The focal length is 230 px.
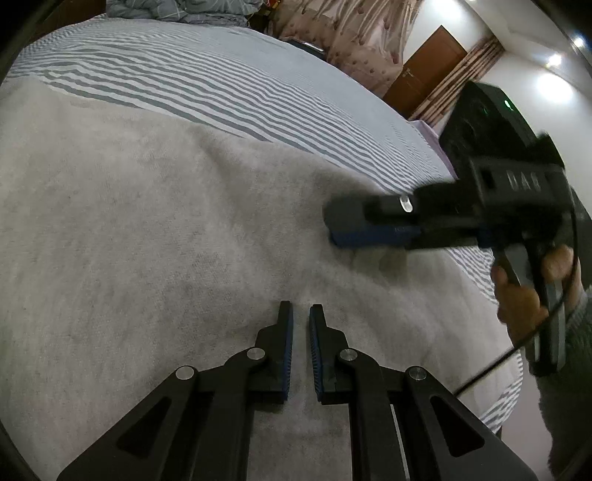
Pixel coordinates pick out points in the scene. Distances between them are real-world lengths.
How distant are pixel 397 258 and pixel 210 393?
0.162 meters

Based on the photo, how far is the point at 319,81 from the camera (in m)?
0.449

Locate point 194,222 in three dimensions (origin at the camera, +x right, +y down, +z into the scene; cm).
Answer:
(-5.8, -1.5, 11.9)

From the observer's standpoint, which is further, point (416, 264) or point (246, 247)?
point (416, 264)

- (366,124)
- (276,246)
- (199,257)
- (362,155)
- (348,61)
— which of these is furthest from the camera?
(348,61)

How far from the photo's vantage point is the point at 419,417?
45mm

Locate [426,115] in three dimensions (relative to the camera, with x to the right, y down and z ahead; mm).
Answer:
(1977, -2051, 2613)

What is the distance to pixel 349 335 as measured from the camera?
0.126 metres

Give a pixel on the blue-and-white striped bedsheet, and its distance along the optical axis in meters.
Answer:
[221, 81], 0.212 meters

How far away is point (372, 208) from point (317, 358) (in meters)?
0.069

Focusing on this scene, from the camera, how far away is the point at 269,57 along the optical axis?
402mm

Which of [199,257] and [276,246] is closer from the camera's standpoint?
[199,257]

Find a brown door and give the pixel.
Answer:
(425,70)

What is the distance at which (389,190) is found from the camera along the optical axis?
0.867ft

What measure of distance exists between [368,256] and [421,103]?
3729mm

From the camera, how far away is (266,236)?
136 millimetres

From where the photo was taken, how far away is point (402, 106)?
107.71 inches

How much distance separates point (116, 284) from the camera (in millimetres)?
83

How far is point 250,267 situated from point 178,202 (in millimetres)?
58
